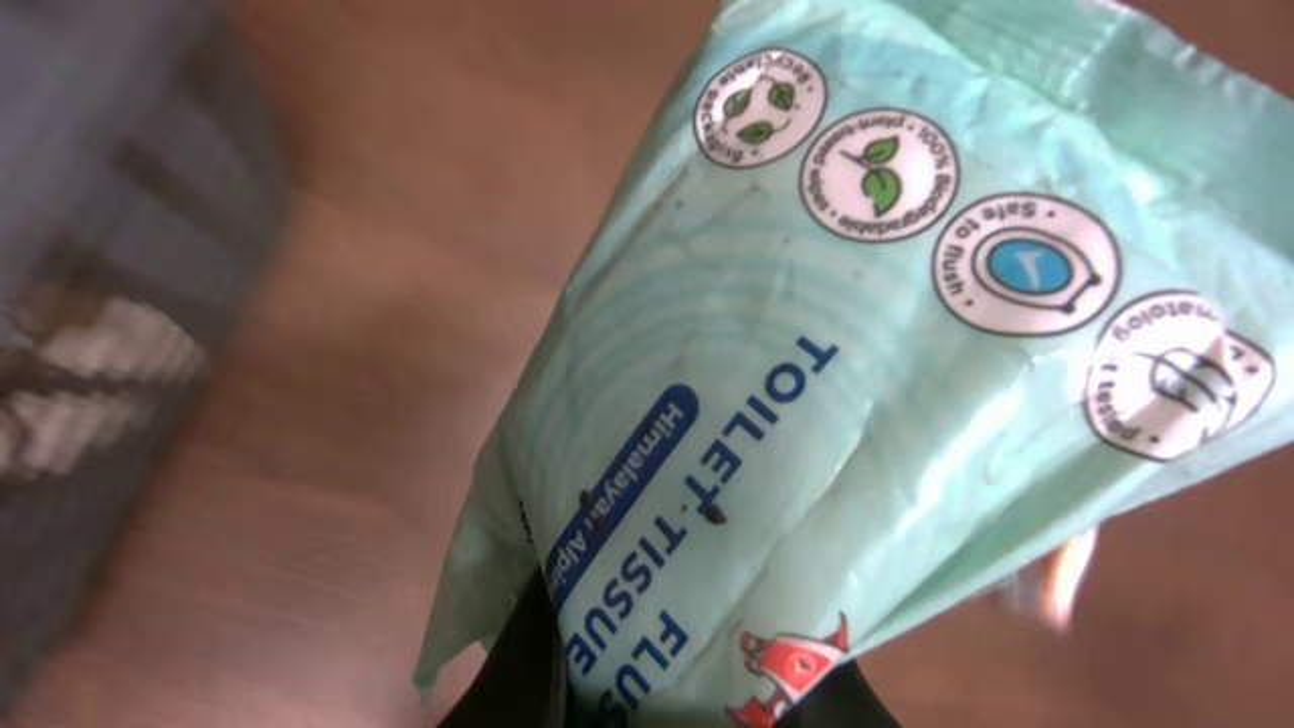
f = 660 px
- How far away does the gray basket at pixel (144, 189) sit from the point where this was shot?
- 36.6 centimeters
